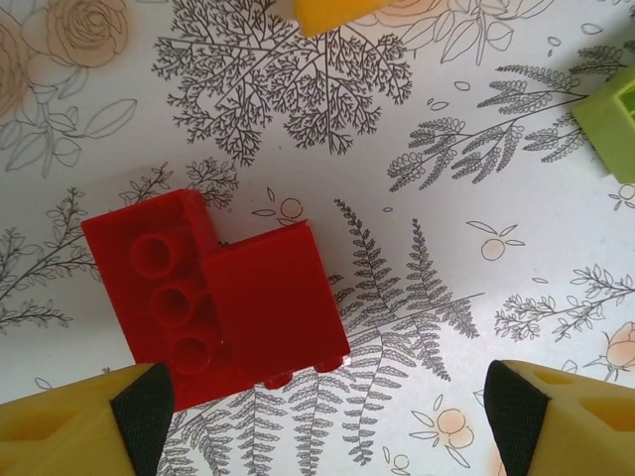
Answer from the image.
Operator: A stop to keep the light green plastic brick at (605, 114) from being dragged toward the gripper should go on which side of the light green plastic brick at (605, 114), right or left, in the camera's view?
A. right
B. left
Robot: B
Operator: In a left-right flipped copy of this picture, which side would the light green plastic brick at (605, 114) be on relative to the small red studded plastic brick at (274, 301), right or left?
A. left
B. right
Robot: A
